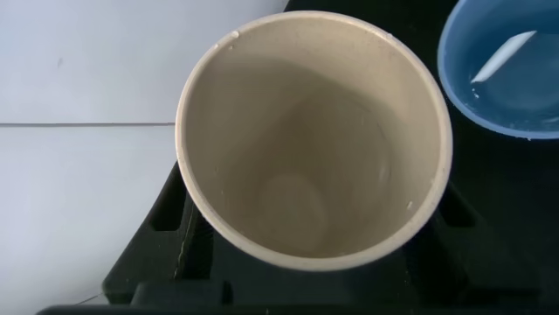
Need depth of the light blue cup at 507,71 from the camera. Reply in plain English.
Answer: Somewhere near 19 centimetres.
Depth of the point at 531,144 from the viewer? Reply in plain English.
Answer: The camera is 18 centimetres from the point at 531,144.
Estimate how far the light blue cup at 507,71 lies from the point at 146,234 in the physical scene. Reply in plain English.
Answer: That's roughly 24 centimetres.
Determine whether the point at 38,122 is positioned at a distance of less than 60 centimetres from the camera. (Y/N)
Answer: Y
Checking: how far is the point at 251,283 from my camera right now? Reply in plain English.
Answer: Around 37 centimetres.
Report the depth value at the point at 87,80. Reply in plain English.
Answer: 28 centimetres or so.
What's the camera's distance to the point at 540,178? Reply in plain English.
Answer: The camera is 18 centimetres from the point at 540,178.
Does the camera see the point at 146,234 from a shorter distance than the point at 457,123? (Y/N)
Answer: Y
